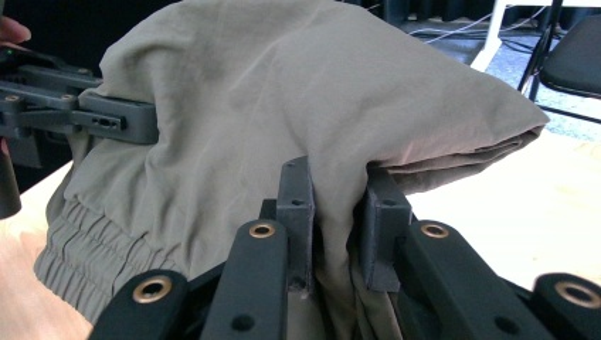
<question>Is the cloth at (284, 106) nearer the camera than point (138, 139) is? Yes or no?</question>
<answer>yes</answer>
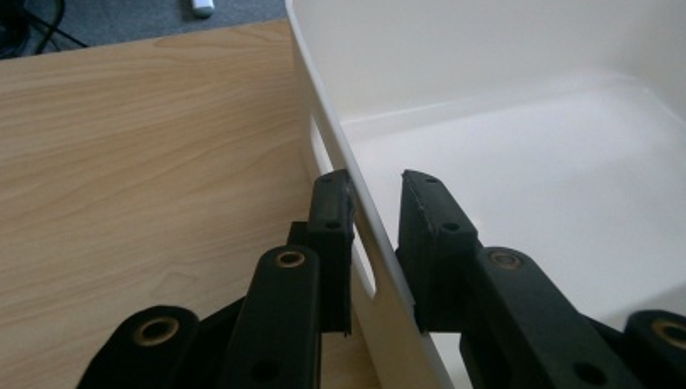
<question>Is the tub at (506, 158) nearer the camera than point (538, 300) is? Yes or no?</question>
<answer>no</answer>
